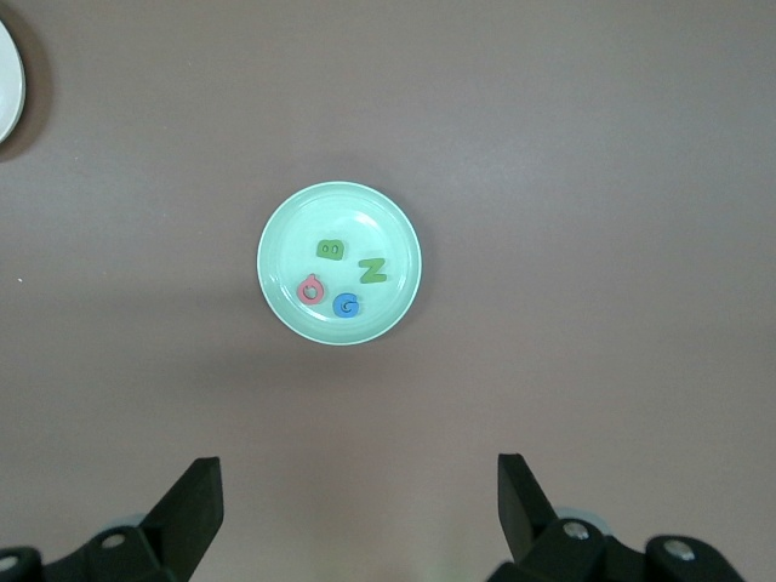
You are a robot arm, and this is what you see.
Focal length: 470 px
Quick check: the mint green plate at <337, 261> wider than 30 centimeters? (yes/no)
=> no
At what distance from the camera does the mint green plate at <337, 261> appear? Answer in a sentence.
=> The distance from the camera to the mint green plate at <337, 261> is 58.9 centimeters.
